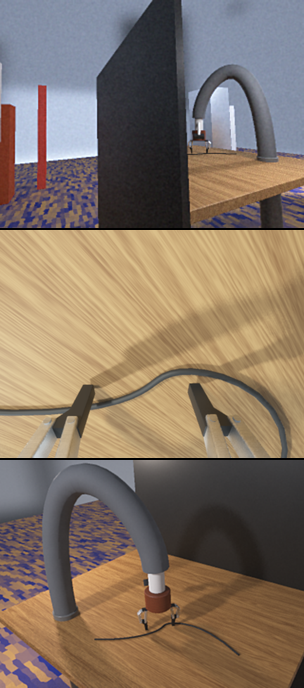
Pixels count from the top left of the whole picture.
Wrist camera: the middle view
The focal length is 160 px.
The image puts point 112,325 at a depth of 4.3 in.
For point 141,446 versus point 238,385, closer to the camera is point 238,385.
Of point 288,361 and point 297,407, the one sitting further away is point 297,407.
The segment joining point 288,361 and point 144,432 has a length of 5.9 in.
The camera's distance to point 144,432 comes out to 6.9 in.
